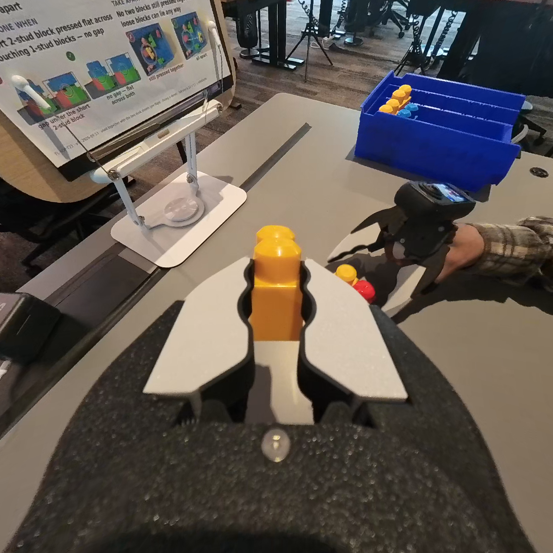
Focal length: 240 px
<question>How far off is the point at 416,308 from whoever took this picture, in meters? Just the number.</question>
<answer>0.351</answer>
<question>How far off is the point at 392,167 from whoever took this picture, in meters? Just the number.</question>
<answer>0.536</answer>
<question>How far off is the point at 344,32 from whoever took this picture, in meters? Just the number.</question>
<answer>3.306</answer>
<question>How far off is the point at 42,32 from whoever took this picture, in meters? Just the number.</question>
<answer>0.209</answer>
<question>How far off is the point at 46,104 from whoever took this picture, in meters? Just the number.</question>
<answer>0.216</answer>
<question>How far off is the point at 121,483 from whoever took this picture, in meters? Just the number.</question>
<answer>0.043</answer>
